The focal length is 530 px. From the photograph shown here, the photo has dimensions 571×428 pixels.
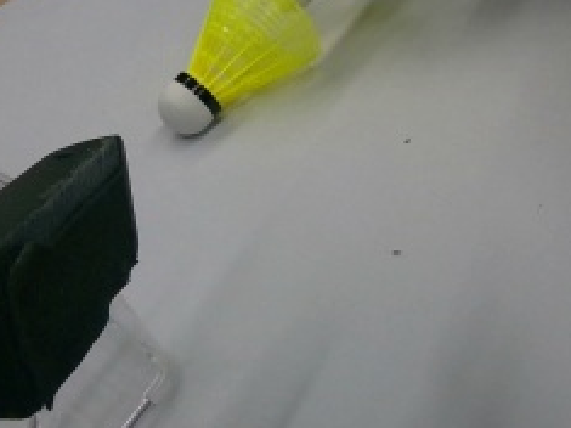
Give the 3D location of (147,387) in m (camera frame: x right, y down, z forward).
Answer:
(-0.045, 0.057, 0.180)

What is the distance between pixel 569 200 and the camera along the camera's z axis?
0.192 metres

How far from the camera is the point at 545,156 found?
209mm

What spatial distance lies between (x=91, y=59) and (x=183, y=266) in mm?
193

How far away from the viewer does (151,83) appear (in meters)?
0.305

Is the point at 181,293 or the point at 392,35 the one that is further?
the point at 392,35

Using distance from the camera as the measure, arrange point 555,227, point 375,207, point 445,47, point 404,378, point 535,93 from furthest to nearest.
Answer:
point 445,47
point 535,93
point 375,207
point 555,227
point 404,378

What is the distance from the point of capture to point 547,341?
16.0 centimetres

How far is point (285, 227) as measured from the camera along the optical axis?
0.213m

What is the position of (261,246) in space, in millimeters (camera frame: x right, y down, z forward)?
(-9, 13, 209)

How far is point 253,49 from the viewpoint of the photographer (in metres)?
0.251

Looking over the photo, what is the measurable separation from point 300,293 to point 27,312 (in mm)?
128

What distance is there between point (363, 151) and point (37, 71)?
228 millimetres

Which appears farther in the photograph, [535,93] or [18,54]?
[18,54]

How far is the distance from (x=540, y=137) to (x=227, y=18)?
153 mm

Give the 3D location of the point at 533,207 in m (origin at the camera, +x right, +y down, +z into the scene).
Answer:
(0.094, -0.002, 0.194)

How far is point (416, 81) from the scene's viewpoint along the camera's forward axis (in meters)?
0.259

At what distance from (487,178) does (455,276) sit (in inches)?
1.95

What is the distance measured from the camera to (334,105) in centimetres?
25.8

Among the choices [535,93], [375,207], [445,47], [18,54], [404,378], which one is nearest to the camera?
[404,378]

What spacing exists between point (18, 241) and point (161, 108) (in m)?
0.194

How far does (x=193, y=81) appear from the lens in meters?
0.249

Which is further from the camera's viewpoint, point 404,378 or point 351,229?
point 351,229
